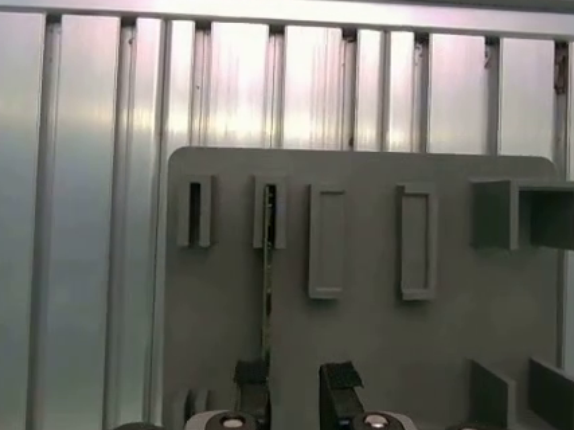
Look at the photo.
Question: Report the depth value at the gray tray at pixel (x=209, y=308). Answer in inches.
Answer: Roughly 10.8 inches.

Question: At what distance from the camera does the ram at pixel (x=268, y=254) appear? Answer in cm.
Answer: It's about 26.9 centimeters away.

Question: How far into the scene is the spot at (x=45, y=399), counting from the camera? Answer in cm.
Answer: Approximately 27.6 centimeters.

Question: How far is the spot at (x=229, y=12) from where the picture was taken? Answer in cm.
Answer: 27.9 centimeters, roughly.

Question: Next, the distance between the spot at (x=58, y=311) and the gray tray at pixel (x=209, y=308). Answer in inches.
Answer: ~3.1 inches

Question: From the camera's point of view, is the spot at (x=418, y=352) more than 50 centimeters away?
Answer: Nope.

